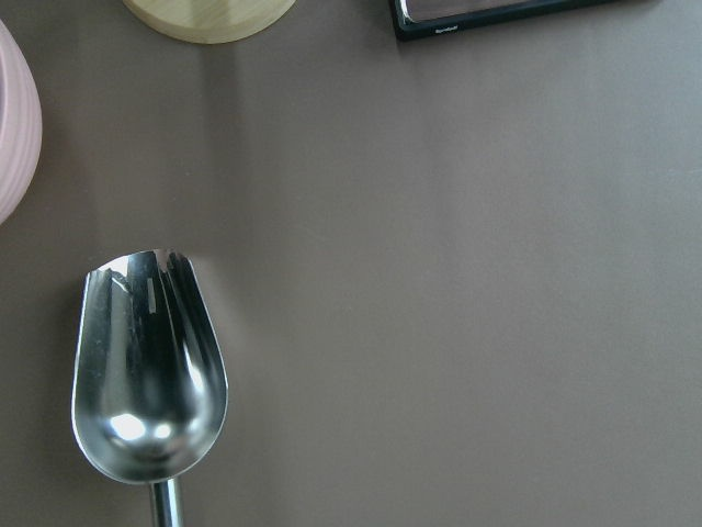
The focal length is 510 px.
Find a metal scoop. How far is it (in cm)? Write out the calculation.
Location: (149, 379)
Opposite edges: (149, 251), (149, 484)
Span in the image = 484 − 251 = 233 px
Physical span ≈ 14.9 cm
Depth = focal length × physical span / span in the image = 510 × 14.9 / 233 = 32.6 cm
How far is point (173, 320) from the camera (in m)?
0.334
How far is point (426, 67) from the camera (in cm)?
36.1
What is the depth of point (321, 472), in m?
0.354
